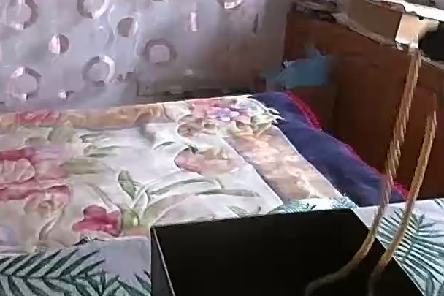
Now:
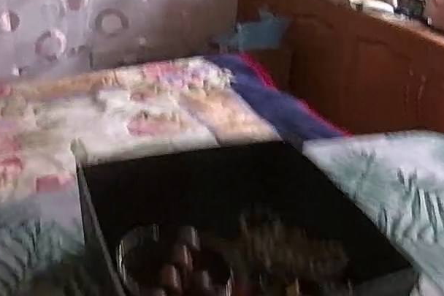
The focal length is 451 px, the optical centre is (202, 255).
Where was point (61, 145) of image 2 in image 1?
[108, 175]
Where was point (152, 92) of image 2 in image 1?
[200, 127]
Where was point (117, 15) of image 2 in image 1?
[165, 45]
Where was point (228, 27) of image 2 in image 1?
[276, 63]
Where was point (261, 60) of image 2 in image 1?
[307, 99]
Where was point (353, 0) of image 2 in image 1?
[400, 41]
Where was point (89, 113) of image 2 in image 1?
[137, 145]
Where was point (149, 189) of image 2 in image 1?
[217, 255]
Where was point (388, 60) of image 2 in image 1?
[432, 104]
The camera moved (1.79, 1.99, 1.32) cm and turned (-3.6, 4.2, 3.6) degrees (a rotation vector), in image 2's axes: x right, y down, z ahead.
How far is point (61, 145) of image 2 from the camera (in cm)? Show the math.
In image 1: (108, 175)
Lens distortion: too large to triangulate
Estimated depth ≈ 92.5 cm
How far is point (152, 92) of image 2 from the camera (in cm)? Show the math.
In image 1: (200, 127)
Lens distortion: too large to triangulate
Estimated depth ≈ 117.8 cm
